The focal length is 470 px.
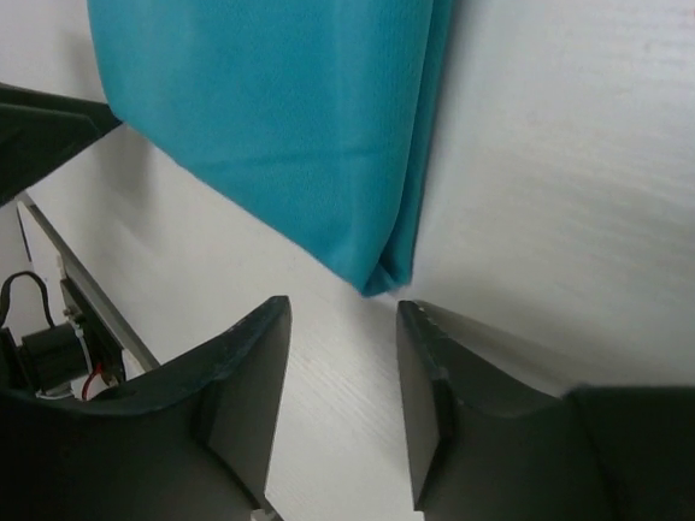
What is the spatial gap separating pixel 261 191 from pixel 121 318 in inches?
13.31

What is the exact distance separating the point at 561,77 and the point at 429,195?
4.7 centimetres

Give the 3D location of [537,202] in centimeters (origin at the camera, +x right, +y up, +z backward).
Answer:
(4.6, 1.4, -11.1)

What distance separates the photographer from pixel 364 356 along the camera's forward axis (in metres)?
0.18

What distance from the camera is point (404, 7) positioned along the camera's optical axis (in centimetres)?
10.9

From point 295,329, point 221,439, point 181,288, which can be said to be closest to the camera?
point 221,439

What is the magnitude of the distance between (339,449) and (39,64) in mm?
421

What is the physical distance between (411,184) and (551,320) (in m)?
0.05

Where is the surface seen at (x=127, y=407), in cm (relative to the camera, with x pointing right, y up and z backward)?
(-3.2, -2.1, -6.9)

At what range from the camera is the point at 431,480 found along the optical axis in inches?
3.24

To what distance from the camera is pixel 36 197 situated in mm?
609

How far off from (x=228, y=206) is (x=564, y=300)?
0.533 feet

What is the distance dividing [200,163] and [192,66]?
0.04m

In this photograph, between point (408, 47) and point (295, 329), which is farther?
point (295, 329)

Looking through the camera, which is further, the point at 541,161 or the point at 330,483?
the point at 330,483

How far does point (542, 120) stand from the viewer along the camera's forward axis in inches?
4.15

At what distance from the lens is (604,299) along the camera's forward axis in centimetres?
10.5

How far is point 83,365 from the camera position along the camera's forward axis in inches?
20.16

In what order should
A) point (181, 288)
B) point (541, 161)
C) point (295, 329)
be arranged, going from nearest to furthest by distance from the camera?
1. point (541, 161)
2. point (295, 329)
3. point (181, 288)

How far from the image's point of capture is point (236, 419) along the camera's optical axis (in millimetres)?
89

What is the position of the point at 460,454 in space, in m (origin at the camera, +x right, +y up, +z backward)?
(0.014, -0.024, -0.057)

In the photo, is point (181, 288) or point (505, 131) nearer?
point (505, 131)

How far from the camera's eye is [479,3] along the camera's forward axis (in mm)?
109
